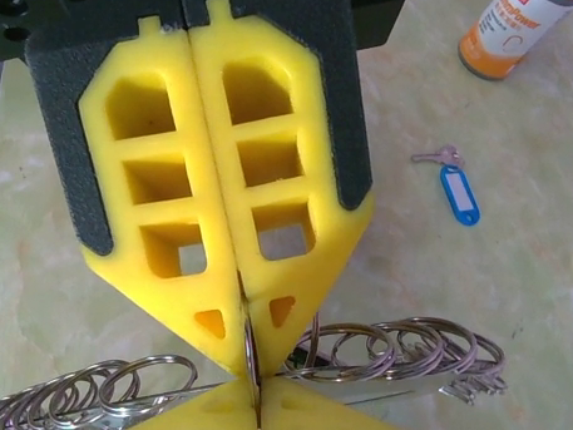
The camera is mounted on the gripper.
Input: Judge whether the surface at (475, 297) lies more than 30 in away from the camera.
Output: no
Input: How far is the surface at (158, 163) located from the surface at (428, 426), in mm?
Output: 265 mm
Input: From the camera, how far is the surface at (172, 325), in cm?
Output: 8.4 cm
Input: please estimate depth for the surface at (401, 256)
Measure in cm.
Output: 33.4 cm
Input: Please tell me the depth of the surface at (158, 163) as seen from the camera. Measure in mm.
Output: 80 mm
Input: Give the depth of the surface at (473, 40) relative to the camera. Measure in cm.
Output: 42.8 cm
